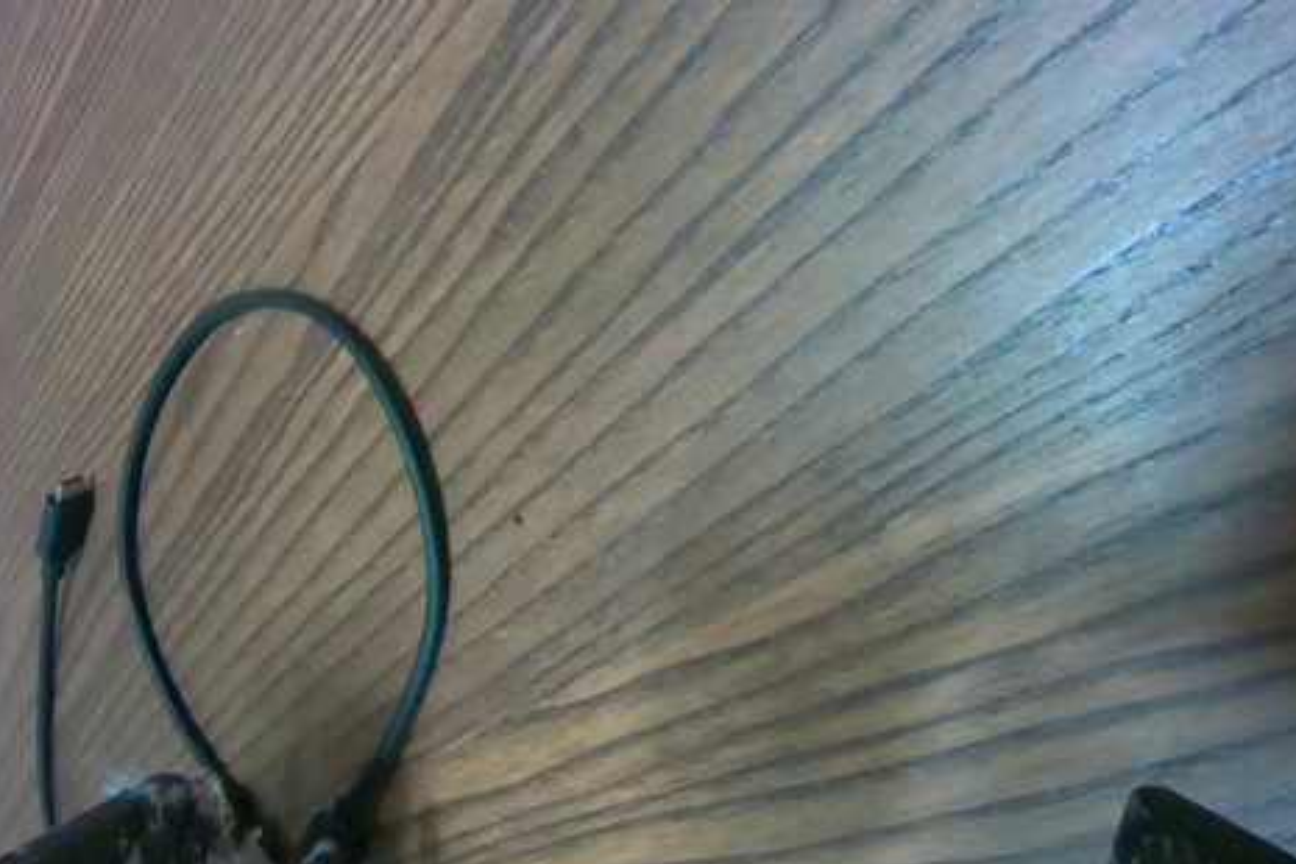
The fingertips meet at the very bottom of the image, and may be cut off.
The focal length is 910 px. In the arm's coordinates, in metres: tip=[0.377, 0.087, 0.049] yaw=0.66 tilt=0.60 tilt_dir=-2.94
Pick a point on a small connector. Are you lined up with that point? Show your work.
Small connector: at (68, 505)
Spot straight below the gripper: (871, 662)
Gap right in the image ~ -0.258 m
Gap up in the image ~ -0.002 m
Image right, in the arm's axes = (cos(yaw), sin(yaw)) = (cos(0.66), sin(0.66)) = (0.790, 0.613)
Image up, in the arm's axes = (-sin(yaw), cos(yaw)) = (-0.613, 0.790)
Move = gap right * image right + gap up * image up = -0.258 * (0.790, 0.613) + (-0.002) * (-0.613, 0.790) = (-0.203, -0.160) m
Target = tip + move = (0.377, 0.087) + (-0.203, -0.160) = (0.174, -0.073) m
Distance to move = sqrt((-0.203)**2 + (-0.160)**2) = 0.258 m
Lined up (within 0.02 m)? 0.258 >= 0.02, so no
